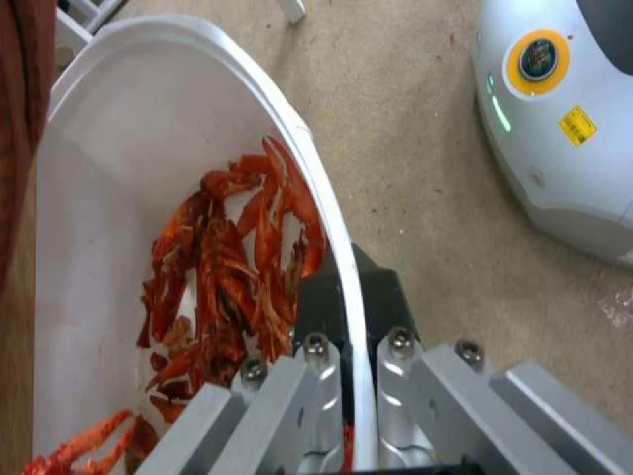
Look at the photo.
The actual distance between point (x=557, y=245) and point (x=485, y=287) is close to 15.0 cm.
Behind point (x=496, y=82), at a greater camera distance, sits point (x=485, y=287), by 15.8 cm.
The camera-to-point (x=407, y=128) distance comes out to 82.2 cm.
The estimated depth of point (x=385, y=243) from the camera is 80.8 cm.
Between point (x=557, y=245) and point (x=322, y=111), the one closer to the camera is point (x=557, y=245).
